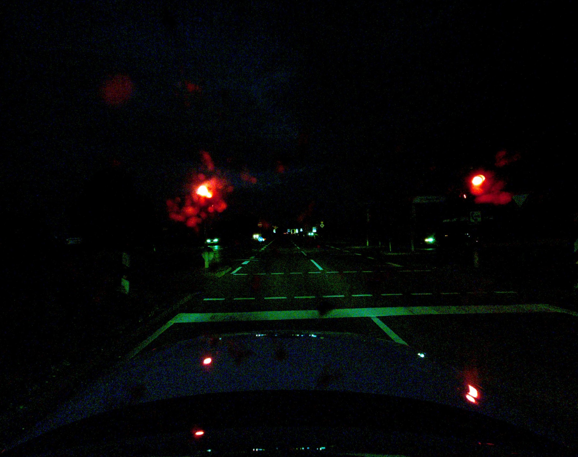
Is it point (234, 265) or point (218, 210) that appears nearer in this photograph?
point (218, 210)

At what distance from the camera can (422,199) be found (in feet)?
59.2

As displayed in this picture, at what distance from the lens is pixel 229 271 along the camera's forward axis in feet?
34.1

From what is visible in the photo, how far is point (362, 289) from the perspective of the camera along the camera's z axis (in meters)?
6.92

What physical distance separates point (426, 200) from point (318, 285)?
13.9 metres

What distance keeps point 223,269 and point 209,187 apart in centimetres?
336

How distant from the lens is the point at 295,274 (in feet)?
31.8

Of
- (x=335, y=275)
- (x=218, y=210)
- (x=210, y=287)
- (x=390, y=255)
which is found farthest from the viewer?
(x=390, y=255)

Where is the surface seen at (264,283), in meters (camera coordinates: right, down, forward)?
(-0.75, 1.64, 7.80)

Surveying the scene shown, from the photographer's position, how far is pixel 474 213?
1040 centimetres

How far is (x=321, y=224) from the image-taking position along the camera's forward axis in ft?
151

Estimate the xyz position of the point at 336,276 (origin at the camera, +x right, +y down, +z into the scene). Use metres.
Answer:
(1.61, 1.62, 8.98)

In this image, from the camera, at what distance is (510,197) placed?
10785 millimetres

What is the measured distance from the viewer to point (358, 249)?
22990 mm

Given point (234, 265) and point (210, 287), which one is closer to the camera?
point (210, 287)

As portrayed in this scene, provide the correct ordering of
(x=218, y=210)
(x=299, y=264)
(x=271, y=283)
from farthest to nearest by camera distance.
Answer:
(x=299, y=264) > (x=218, y=210) > (x=271, y=283)

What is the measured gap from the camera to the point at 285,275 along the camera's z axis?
30.6 ft

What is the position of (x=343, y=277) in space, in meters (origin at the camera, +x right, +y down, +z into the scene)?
(1.80, 1.60, 8.72)

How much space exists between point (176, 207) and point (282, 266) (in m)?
27.9

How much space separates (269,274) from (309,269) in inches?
84.7

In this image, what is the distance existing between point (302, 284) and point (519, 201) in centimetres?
960

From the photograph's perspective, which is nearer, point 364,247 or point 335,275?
point 335,275

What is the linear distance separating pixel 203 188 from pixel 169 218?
27667 millimetres
